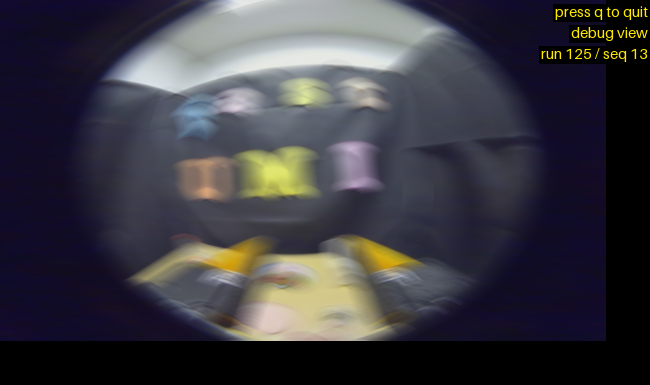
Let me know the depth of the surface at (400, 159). around 771 millimeters
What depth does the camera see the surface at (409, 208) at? around 754 millimeters
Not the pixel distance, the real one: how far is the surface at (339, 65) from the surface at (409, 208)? around 1246 millimeters
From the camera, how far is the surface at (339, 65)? around 842 millimeters
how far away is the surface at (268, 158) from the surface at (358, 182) around 524 millimeters
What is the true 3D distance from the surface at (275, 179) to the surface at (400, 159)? around 737 millimeters
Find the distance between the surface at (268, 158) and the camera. around 834 millimeters
